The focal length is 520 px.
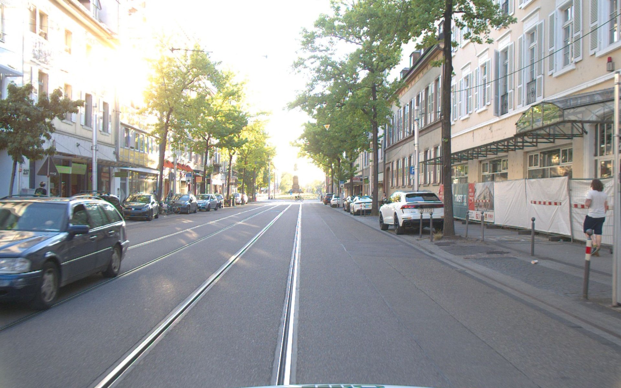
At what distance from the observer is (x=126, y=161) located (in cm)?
4072

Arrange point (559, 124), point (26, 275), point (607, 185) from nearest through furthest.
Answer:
point (26, 275), point (607, 185), point (559, 124)

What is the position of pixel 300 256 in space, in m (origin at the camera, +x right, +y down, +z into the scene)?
(-0.36, 1.53, 12.84)

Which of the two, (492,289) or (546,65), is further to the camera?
(546,65)

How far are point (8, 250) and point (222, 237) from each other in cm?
1105

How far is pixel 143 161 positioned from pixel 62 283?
3966 cm

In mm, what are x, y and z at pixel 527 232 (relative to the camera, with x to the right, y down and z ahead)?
(7941, 1501, 19592)

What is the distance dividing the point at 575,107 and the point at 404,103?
34.3 m

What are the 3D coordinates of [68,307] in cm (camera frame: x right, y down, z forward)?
(-326, 146, 690)

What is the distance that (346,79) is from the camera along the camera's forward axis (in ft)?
119

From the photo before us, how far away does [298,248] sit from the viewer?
1522 centimetres

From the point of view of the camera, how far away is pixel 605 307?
7.48 m

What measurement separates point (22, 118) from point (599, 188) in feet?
59.6

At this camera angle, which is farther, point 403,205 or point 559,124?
point 403,205

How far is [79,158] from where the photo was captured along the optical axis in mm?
28282

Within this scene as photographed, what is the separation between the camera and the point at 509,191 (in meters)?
21.5

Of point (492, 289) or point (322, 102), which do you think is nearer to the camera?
point (492, 289)

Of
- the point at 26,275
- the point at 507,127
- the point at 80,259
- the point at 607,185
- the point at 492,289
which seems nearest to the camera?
the point at 26,275

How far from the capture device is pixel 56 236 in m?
7.49

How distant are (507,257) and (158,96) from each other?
26831 millimetres

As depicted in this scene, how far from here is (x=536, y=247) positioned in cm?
1366

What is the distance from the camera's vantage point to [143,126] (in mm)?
44997

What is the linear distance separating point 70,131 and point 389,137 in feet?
109
